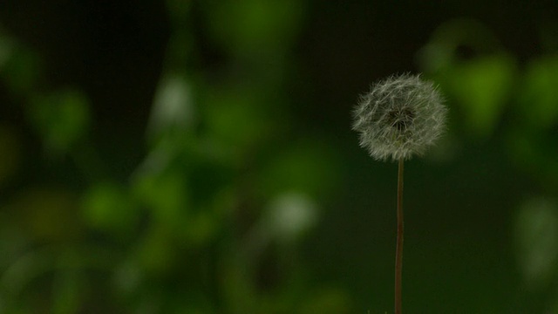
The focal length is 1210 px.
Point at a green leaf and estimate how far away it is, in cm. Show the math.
Pixel: (483, 91)
Opposite edges: (474, 134), (490, 56)
Size in the image = sqrt((490 - 474)^2 + (134 - 56)^2) = 80 px
True size: about 5.3 cm
Depth = focal length * true size / size in the image = 1210 * 5.3 / 80 = 80.2 cm
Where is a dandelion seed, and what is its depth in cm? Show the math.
Pixel: (399, 118)
Opposite edges: (360, 139), (440, 95)
Size in the image = sqrt((440 - 360)^2 + (139 - 95)^2) = 91 px
True size: about 4.4 cm
Depth = focal length * true size / size in the image = 1210 * 4.4 / 91 = 58.5 cm
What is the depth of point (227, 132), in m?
0.986
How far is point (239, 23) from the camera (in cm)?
102.6
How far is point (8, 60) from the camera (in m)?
0.943
